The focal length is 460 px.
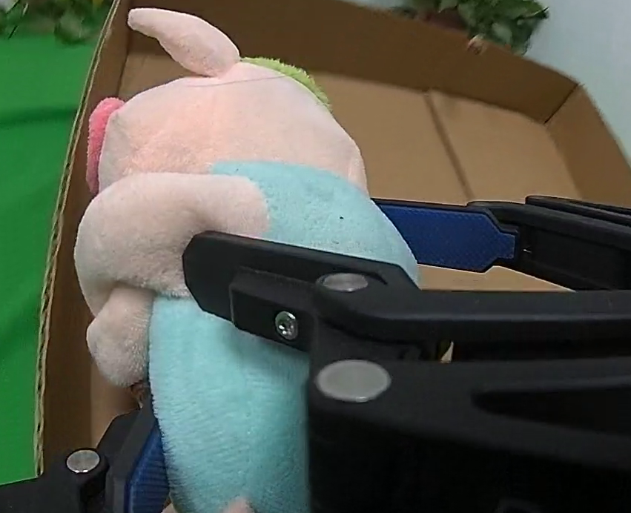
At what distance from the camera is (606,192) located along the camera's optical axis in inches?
14.33

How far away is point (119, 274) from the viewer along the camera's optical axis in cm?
10.3

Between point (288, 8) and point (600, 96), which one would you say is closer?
point (288, 8)

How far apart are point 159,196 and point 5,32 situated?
0.808 metres

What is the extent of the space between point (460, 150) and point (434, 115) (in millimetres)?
42

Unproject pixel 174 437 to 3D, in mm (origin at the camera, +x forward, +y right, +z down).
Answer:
(88, -30, 39)

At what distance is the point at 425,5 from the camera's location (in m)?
0.955

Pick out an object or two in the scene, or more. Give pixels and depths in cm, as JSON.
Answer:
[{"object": "open cardboard box", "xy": [513, 151], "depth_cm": 37.2}, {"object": "plush pig", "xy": [236, 402], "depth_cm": 9.0}]

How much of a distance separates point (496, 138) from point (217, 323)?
351mm

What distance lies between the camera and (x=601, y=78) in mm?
753

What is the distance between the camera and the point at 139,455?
3.17 inches

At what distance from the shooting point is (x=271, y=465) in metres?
0.086

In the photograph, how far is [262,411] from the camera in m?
0.089

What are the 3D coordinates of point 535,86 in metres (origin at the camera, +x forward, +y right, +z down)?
(0.394, 0.223, -0.168)

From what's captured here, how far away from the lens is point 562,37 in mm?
840

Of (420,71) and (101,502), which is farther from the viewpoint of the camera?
(420,71)

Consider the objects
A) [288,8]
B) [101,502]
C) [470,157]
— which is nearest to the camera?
[101,502]

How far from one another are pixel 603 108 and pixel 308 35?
2.495ft
